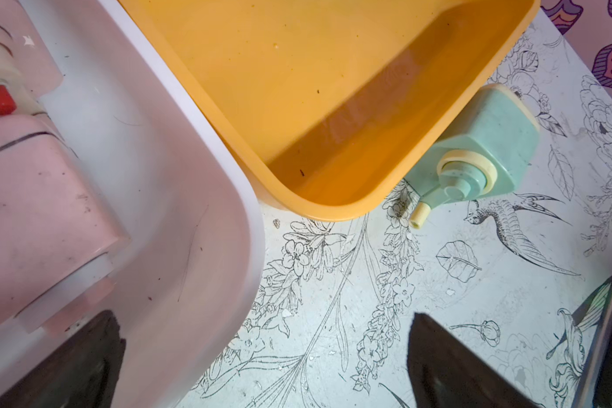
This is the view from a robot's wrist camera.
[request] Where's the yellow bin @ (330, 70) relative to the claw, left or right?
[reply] right
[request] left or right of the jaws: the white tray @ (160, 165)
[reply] That's left.
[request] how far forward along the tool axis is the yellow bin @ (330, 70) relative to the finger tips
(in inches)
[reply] Looks like 8.1 in.
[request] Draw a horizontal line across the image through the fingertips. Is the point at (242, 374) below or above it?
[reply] The point at (242, 374) appears below the fingertips in the image.
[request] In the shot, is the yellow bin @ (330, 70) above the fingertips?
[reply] Yes.
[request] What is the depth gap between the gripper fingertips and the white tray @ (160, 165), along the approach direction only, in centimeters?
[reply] 11.4 cm from the fingertips.
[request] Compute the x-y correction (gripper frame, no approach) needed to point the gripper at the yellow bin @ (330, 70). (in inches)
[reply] Move the gripper 2.3 in right and 1.4 in up.
